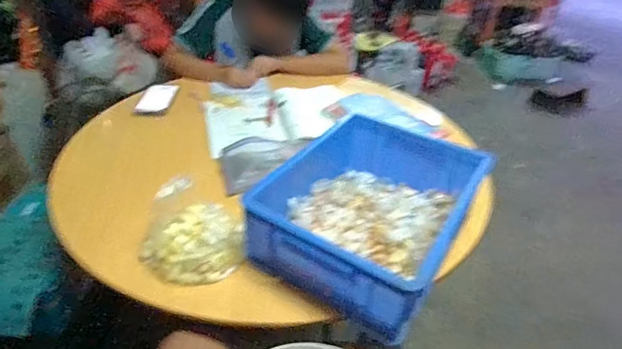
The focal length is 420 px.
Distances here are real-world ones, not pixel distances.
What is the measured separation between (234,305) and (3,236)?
58.0 centimetres

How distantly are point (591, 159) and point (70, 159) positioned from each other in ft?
7.608

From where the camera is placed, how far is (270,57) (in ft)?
4.142

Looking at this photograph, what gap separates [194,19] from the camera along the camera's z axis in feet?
4.062

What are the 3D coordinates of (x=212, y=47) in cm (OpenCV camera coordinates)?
(-28.8, -37.1, 122.1)

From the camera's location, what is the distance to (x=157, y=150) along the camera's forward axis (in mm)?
1046

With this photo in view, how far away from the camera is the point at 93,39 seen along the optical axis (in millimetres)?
1594

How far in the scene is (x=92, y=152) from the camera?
2.992 ft

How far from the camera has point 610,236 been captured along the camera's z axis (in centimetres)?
157.7

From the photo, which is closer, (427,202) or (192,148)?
(427,202)

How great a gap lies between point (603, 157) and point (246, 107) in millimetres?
1949

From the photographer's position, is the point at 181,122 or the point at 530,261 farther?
the point at 530,261

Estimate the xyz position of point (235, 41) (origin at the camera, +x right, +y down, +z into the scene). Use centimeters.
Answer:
(-21.6, -38.0, 119.0)

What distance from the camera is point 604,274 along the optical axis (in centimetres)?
146.4

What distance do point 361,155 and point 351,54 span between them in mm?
1548

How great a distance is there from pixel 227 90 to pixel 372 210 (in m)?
0.607

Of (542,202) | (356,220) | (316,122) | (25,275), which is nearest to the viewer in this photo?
(356,220)

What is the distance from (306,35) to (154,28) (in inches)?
27.84

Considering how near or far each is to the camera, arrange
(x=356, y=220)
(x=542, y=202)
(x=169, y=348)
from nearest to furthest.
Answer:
1. (x=169, y=348)
2. (x=356, y=220)
3. (x=542, y=202)

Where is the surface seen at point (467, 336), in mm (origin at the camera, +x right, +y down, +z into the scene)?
(490, 511, 1336)

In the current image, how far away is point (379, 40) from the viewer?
257.8cm

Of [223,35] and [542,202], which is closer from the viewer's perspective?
[223,35]

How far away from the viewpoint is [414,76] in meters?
2.688
